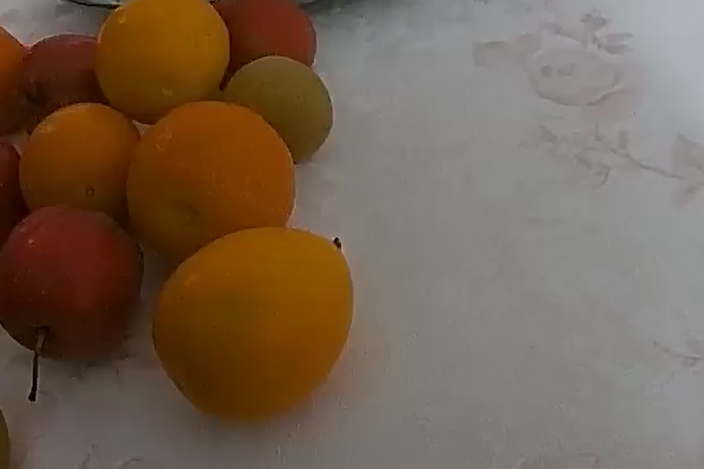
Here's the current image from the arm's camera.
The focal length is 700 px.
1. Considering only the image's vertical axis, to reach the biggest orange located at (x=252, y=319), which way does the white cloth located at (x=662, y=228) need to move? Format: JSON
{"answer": "down"}
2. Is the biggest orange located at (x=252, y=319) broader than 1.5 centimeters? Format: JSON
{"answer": true}
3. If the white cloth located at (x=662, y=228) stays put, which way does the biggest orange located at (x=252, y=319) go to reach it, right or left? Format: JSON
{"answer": "right"}
